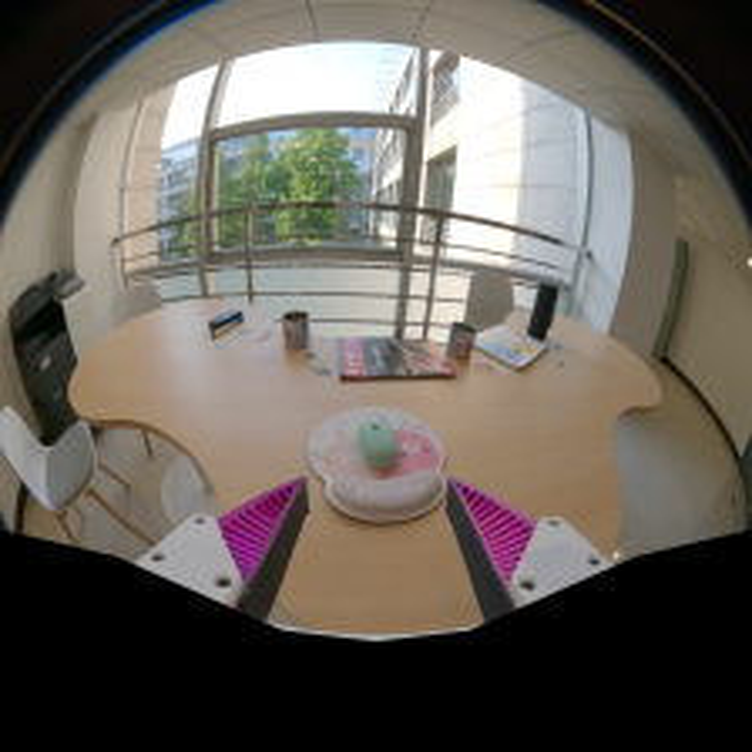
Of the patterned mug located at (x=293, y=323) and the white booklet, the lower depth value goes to the patterned mug.
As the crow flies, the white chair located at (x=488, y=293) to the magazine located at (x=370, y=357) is 121.6 cm.
